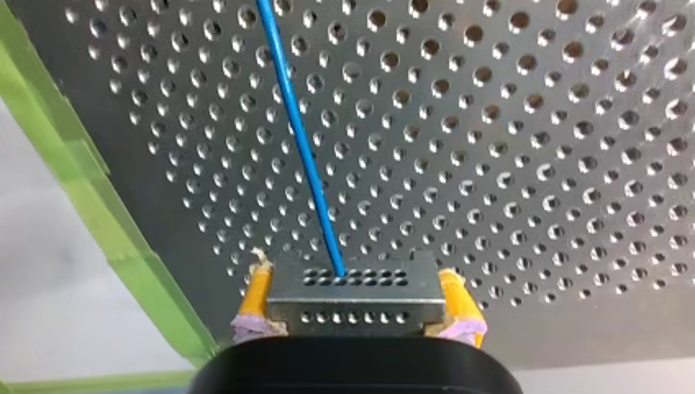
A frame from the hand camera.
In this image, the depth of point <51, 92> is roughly 11.2 inches.
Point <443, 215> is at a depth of 11.2 inches.
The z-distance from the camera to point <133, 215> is 12.9 inches.
